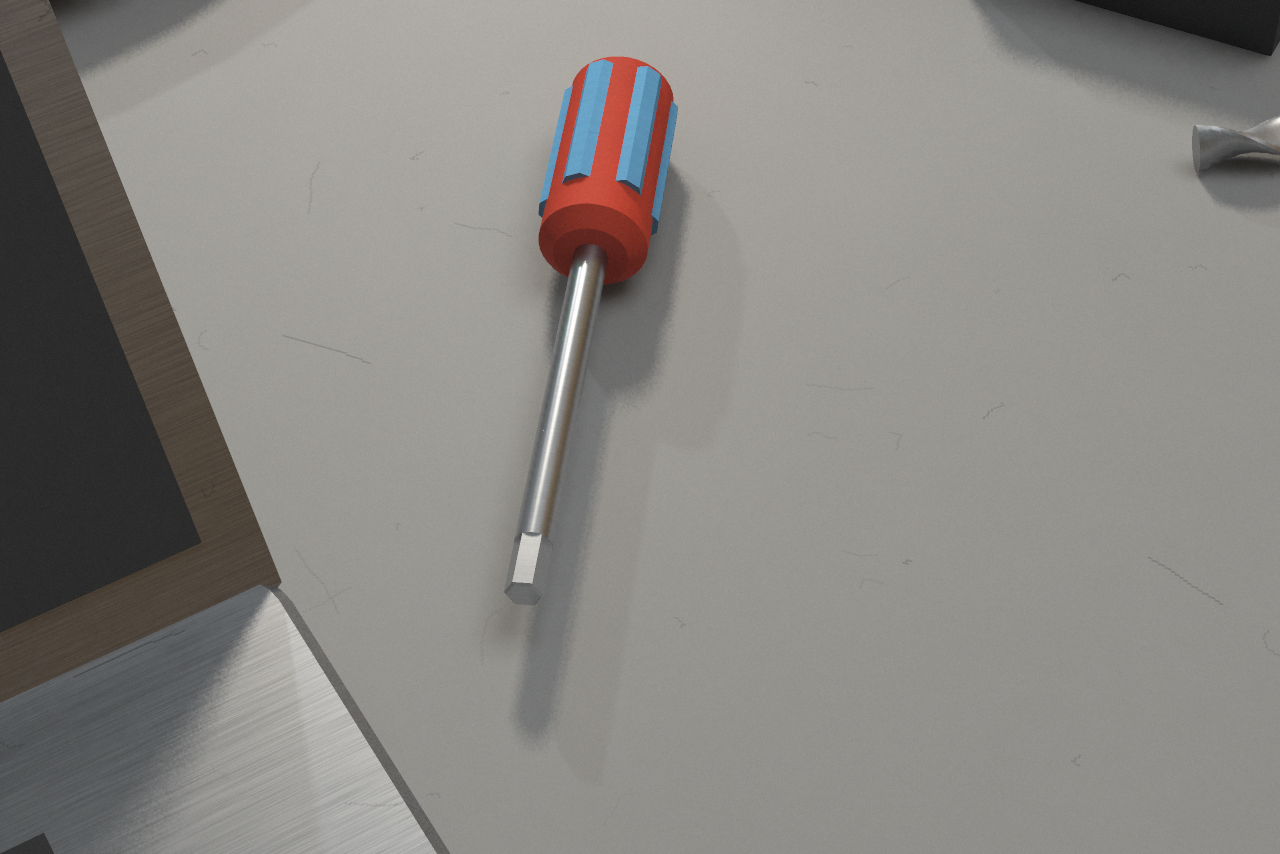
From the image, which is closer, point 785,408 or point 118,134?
point 785,408

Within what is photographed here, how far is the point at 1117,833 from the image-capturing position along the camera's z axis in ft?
1.075

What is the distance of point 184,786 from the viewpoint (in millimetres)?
325

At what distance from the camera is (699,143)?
43.3 cm

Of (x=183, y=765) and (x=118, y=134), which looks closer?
(x=183, y=765)

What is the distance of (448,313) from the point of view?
405 millimetres

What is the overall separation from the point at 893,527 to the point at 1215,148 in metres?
0.105

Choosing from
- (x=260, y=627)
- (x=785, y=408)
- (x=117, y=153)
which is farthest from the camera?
(x=117, y=153)

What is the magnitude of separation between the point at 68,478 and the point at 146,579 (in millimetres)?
19

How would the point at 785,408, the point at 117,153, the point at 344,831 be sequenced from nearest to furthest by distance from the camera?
the point at 344,831
the point at 785,408
the point at 117,153

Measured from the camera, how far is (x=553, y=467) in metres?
0.361

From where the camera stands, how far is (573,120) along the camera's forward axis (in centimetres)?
41.2

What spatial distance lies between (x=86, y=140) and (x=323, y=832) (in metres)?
0.104

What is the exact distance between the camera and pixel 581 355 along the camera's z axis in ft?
1.243

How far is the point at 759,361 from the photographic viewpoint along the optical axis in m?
0.394

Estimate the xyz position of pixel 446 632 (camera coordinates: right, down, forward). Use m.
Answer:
(-0.030, 0.032, 0.357)

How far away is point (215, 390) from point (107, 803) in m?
0.092

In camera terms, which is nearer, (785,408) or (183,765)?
(183,765)

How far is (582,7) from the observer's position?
1.519 feet

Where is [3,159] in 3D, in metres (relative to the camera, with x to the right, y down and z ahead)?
(-0.090, -0.038, 0.324)

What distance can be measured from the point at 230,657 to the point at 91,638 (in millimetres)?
21

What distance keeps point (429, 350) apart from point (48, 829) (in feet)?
0.374

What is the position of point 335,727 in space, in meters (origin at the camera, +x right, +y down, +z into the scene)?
(-0.044, 0.043, 0.330)
